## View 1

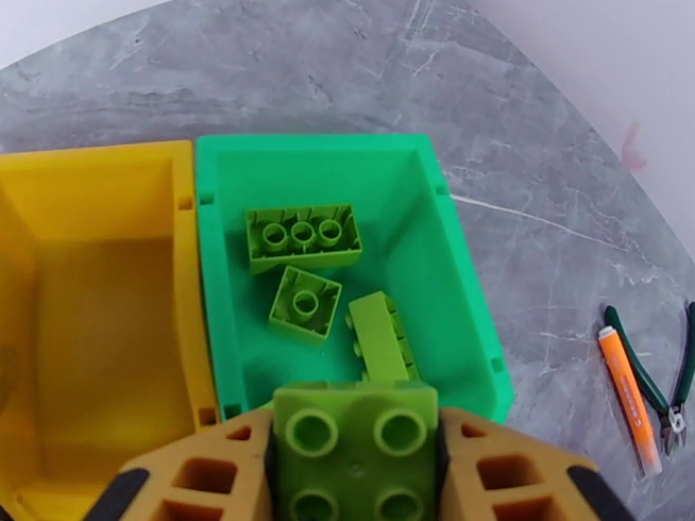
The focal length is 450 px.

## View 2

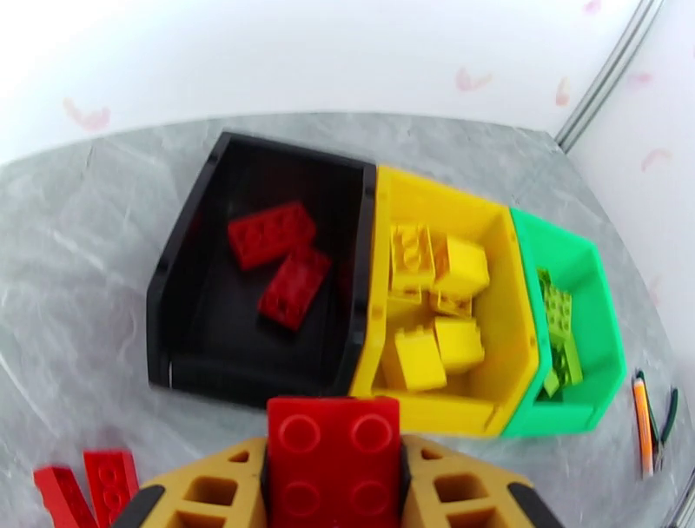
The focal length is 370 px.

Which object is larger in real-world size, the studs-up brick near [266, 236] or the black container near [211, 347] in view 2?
black container
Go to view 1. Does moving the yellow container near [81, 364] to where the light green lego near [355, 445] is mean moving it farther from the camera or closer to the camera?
closer
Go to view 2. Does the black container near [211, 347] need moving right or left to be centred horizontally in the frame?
right
